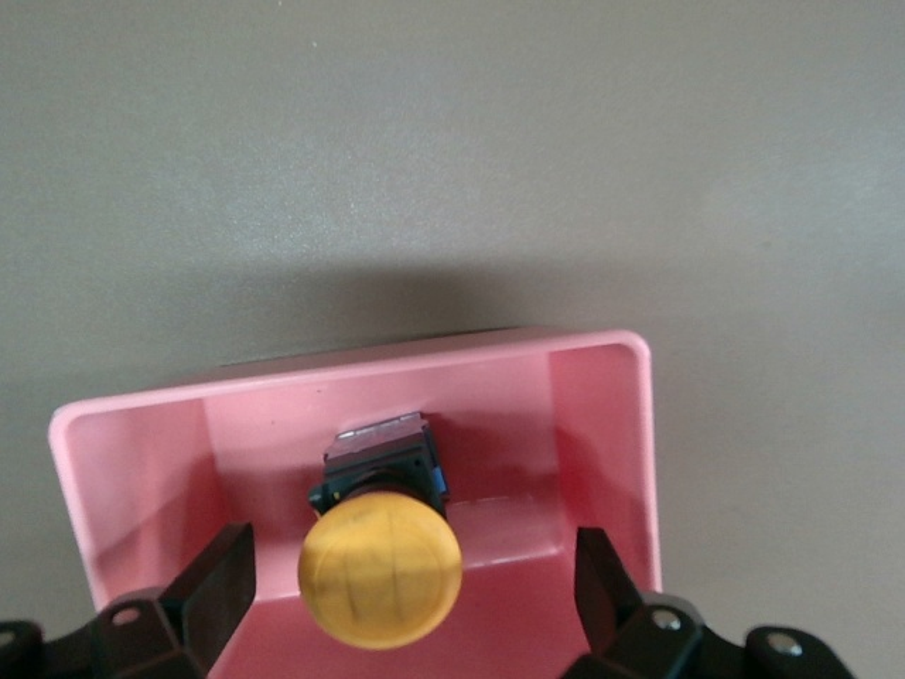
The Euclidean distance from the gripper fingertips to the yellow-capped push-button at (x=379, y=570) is 0.042 meters.
